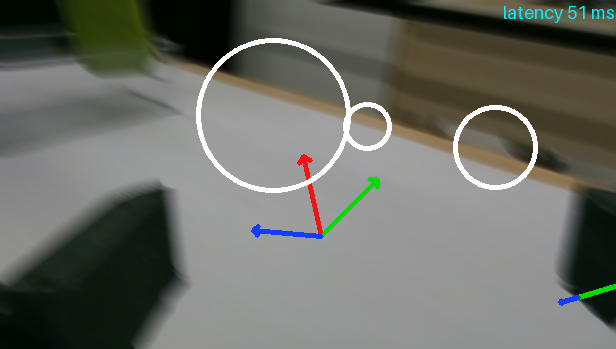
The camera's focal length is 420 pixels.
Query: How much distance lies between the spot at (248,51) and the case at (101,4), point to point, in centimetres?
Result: 149.2 cm
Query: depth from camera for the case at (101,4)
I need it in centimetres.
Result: 42.3 cm
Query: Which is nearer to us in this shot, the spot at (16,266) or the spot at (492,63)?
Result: The spot at (16,266)
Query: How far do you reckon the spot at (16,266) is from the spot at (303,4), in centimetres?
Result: 157.0 cm
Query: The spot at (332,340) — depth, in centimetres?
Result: 20.9 cm
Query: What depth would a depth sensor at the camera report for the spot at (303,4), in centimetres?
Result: 163.1 cm
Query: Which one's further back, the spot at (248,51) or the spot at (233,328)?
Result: The spot at (248,51)
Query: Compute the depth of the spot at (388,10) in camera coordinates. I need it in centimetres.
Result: 114.8 cm
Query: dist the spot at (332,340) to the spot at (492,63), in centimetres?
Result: 135.0 cm
